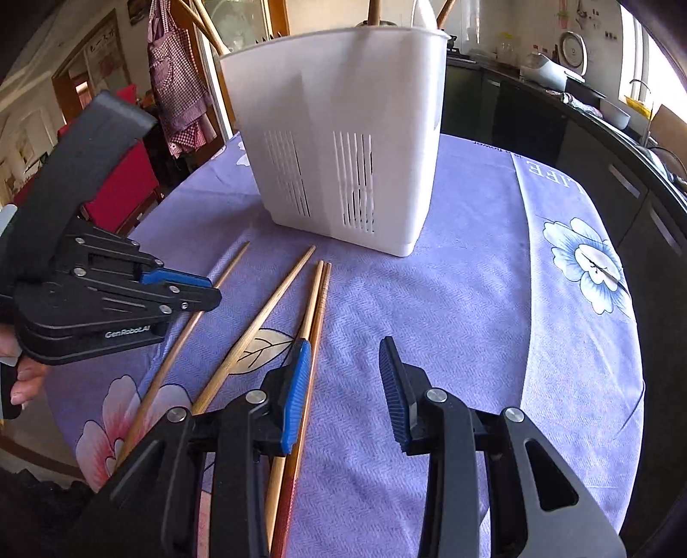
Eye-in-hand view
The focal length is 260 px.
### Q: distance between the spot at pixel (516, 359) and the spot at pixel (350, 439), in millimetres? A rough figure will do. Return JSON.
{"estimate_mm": 114}

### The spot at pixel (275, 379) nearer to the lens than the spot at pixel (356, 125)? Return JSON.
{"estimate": true}

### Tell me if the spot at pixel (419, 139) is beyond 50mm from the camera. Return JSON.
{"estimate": true}

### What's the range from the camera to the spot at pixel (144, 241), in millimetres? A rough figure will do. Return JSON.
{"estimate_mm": 253}

